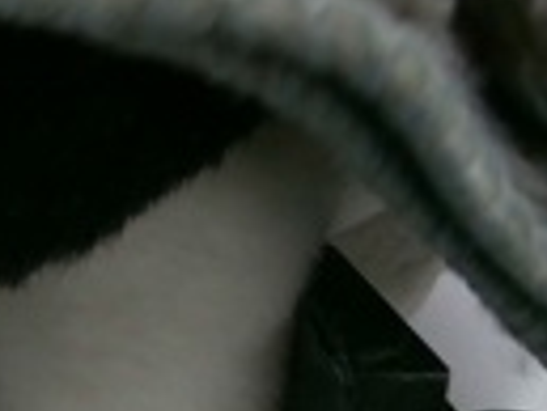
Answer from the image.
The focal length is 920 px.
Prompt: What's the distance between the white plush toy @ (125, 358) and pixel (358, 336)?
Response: ~2.0 centimeters

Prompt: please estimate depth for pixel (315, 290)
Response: 9.1 centimeters.

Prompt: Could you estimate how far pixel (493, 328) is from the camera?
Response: 27.1 centimeters, roughly.

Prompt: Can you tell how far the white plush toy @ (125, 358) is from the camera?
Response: It's about 8.3 centimeters away.

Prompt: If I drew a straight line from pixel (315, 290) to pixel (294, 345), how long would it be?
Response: Looks like 0.6 centimeters.

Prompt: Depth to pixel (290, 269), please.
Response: That's 8.7 centimeters.

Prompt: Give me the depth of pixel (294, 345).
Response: Approximately 8.9 centimeters.

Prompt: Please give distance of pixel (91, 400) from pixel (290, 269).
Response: My estimate is 2.2 centimeters.

